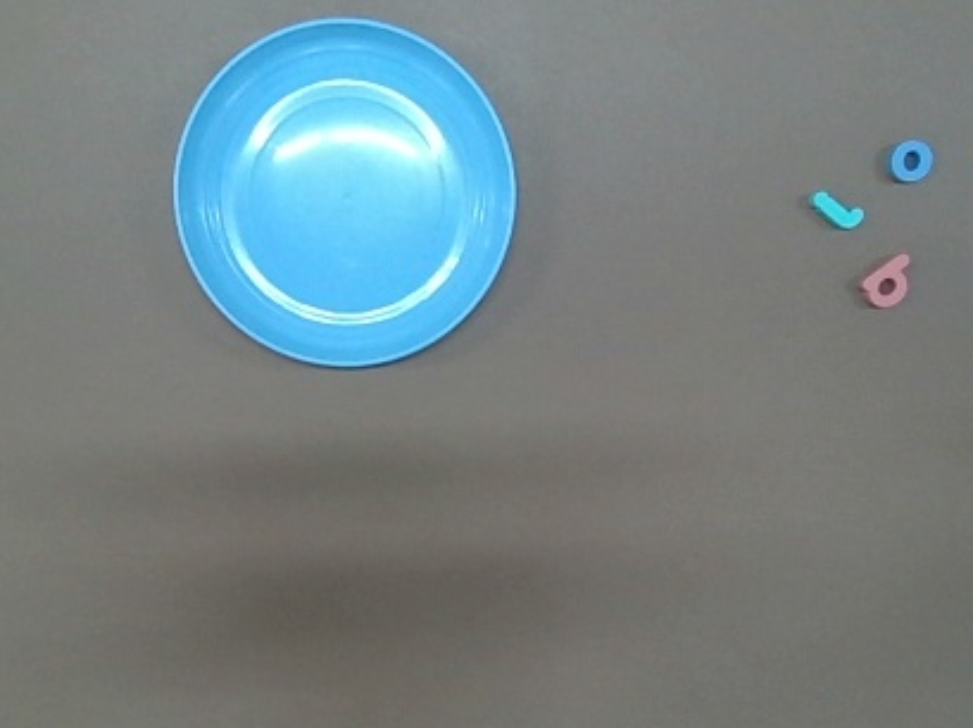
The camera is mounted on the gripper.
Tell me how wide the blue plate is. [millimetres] 198 millimetres
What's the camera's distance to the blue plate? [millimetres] 551 millimetres
